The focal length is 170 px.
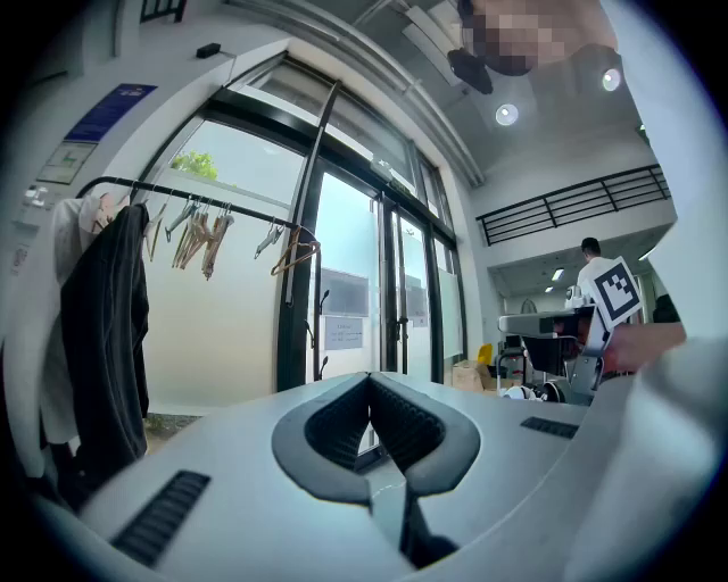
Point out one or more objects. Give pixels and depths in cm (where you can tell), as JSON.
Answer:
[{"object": "person", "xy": [592, 274]}, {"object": "thin hooked pole", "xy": [316, 331], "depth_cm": 65.2}]

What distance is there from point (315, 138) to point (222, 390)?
5.754 ft

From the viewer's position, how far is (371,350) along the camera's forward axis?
1.212m

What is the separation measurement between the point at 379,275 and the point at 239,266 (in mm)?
976

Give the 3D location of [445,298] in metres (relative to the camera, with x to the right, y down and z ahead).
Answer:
(1.094, 0.125, 2.197)

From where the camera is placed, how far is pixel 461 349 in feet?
7.760

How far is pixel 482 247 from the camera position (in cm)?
326.7

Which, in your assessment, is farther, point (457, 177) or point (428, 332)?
point (457, 177)

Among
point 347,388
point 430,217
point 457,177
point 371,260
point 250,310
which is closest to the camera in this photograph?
point 347,388

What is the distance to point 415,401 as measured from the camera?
7.0 centimetres

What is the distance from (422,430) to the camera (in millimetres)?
62

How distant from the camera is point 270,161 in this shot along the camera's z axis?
0.942 m

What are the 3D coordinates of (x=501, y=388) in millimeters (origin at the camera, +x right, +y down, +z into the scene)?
(1235, 900, 1181)

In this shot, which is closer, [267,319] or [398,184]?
[267,319]

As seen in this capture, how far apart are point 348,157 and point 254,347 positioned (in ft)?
5.171

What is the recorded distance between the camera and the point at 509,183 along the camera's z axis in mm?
2906

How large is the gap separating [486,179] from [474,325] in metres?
3.773

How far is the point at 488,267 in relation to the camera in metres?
3.152
